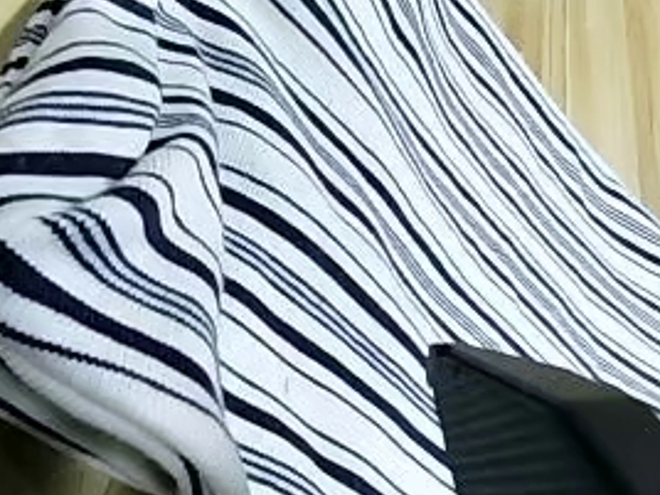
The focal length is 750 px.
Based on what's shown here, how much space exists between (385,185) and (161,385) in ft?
0.357

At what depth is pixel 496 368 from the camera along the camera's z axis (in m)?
0.088

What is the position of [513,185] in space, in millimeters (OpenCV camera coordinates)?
(56, -19, 251)

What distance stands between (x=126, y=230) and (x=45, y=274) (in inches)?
0.54

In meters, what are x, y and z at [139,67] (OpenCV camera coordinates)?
(-0.029, -0.027, 0.112)

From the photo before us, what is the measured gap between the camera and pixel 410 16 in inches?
8.75

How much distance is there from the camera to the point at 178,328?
0.289ft

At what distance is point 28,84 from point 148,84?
0.059 ft

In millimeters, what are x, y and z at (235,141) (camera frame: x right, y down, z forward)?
(-18, -20, 144)

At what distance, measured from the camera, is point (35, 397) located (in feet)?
0.284

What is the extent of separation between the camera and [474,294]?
0.204 metres

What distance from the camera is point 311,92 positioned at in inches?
6.76

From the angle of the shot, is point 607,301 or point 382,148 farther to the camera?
point 607,301

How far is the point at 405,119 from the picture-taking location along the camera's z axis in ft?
0.674

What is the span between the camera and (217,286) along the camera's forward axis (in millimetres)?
99

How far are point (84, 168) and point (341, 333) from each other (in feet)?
0.230

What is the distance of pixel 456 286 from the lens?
7.74 inches

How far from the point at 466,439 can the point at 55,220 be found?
0.057 meters

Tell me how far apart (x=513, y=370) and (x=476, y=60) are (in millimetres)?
193
